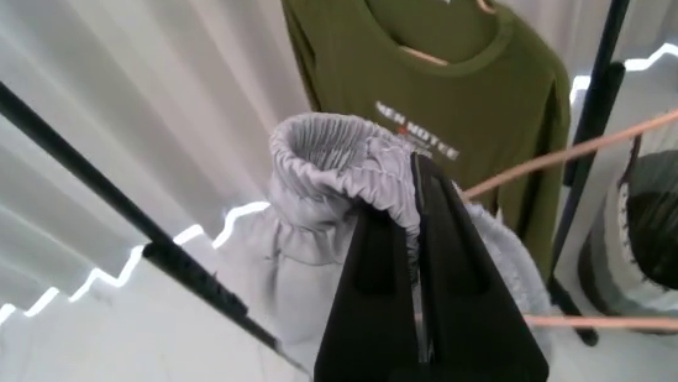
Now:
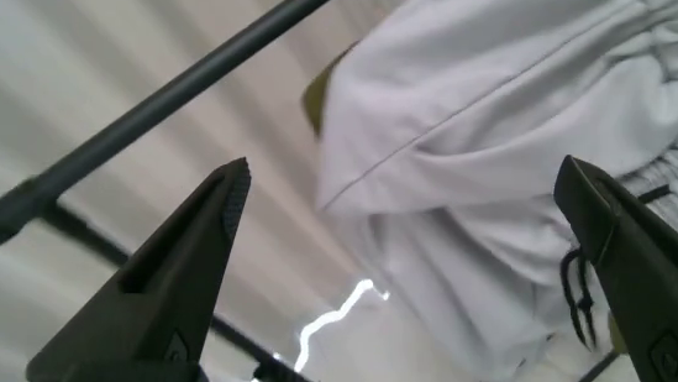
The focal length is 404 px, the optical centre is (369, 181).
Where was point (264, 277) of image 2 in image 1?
[202, 152]
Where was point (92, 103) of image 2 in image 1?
out of view
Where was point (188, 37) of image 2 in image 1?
out of view
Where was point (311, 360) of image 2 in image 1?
[229, 243]
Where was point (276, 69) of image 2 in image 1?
out of view
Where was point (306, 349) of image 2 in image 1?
[228, 231]
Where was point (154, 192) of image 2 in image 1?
[96, 24]
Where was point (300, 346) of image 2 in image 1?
[222, 227]
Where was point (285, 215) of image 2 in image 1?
[238, 97]
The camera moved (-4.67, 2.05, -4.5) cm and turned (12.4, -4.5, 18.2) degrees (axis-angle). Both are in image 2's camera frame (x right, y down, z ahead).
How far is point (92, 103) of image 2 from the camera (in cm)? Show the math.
Match in image 1: out of view, so can't triangulate
Depth ~ 91.1 cm
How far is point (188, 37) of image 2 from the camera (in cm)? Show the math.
Match in image 1: out of view, so can't triangulate
Depth ~ 93.9 cm
